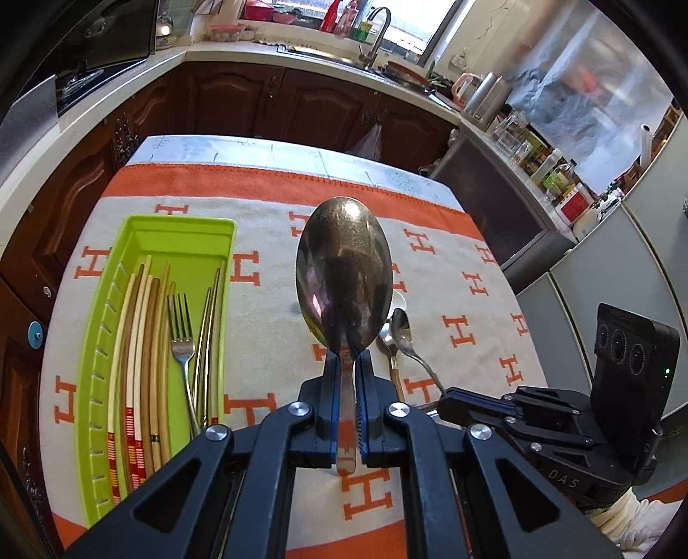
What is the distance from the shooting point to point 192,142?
348 mm

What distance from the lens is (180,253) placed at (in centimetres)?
23.4

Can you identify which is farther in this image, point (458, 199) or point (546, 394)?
point (458, 199)

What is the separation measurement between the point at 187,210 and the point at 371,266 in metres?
0.274

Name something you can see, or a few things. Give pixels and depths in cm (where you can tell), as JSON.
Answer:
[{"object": "beige cloth", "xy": [275, 344], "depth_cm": 22.9}, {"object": "large steel spoon", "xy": [344, 270], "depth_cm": 9.9}, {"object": "fork", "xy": [181, 340], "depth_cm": 19.2}, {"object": "white counter", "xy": [86, 124]}, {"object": "green tray", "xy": [181, 223], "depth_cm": 21.0}]

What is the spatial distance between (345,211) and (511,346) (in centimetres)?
37.6

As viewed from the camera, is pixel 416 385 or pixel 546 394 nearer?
pixel 546 394

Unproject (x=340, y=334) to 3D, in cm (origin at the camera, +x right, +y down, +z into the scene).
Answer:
(-0.1, 1.7, 10.4)

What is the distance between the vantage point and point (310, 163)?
0.414m

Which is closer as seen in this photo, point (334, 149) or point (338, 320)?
point (338, 320)

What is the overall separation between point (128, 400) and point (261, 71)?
36.21 inches

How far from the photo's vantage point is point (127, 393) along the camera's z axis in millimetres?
147

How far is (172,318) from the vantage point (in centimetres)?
19.8

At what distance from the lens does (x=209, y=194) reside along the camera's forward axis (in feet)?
0.961

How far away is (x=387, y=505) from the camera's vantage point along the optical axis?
177 mm

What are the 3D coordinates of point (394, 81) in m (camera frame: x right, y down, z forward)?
(0.224, -0.897, 0.849)

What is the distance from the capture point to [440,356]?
28.7 cm

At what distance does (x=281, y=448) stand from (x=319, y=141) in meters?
1.044
